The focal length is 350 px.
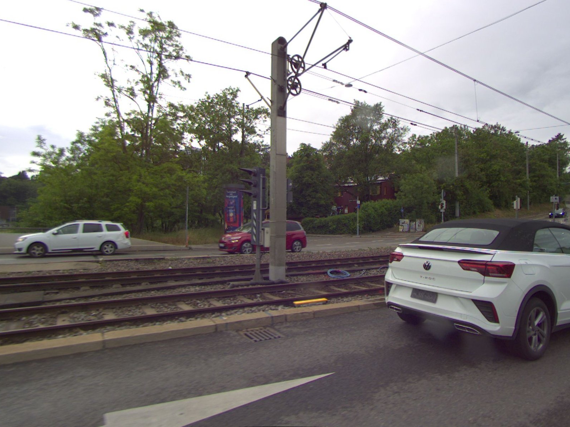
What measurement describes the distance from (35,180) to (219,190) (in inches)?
542

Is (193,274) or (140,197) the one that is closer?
(193,274)

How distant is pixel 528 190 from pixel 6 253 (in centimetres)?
7067

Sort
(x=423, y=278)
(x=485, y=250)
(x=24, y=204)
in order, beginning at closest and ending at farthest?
1. (x=423, y=278)
2. (x=485, y=250)
3. (x=24, y=204)

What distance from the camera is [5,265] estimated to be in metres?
11.8

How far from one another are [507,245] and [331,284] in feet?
19.5

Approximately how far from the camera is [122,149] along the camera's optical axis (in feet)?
79.0

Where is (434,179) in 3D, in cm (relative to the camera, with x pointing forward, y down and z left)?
(4381, -402, -1860)

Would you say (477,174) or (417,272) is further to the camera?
(477,174)

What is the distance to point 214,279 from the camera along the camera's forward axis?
919 cm

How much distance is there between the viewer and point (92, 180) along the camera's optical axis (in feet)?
64.9

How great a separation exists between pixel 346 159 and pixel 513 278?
147ft

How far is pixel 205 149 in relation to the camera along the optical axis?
119ft

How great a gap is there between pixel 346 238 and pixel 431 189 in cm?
1873

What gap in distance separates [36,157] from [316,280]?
1963 cm

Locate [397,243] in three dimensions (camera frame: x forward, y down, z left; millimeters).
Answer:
(3721, 306, -1191)

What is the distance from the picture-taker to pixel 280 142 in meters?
9.70

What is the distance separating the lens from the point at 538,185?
67072 millimetres

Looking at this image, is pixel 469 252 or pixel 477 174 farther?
pixel 477 174

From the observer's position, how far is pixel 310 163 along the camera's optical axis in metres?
45.1

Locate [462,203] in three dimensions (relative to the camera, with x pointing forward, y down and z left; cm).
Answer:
(4603, -125, -2327)

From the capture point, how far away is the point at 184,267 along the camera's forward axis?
1200 centimetres

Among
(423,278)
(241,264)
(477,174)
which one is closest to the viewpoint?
(423,278)
